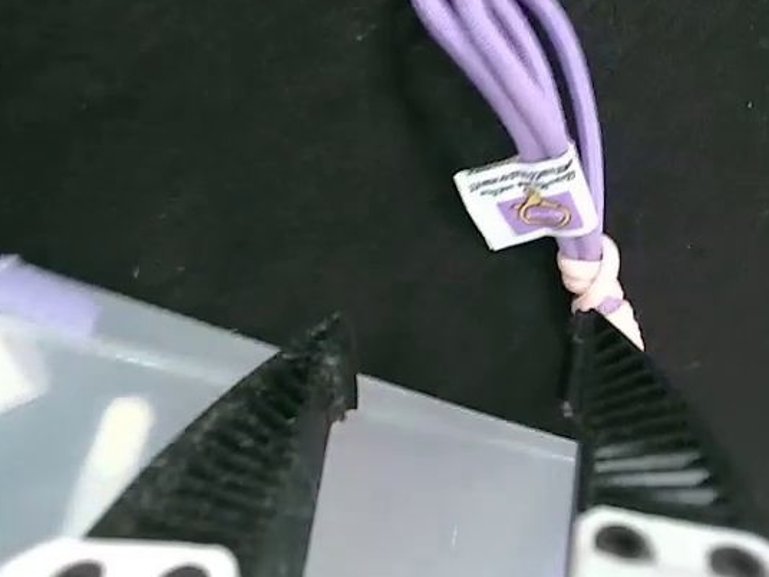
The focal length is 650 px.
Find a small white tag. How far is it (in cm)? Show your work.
Pixel: (518, 203)
Edge pixels: (470, 215), (587, 187)
Size in the image = √((587 − 470)² + (215 − 187)²) = 120 px
Real size ≈ 3.1 cm
Depth = focal length × real size / size in the image = 650 × 3.1 / 120 = 16.8 cm
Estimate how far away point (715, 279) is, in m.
0.211
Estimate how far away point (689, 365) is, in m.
0.213
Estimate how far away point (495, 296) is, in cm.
18.8
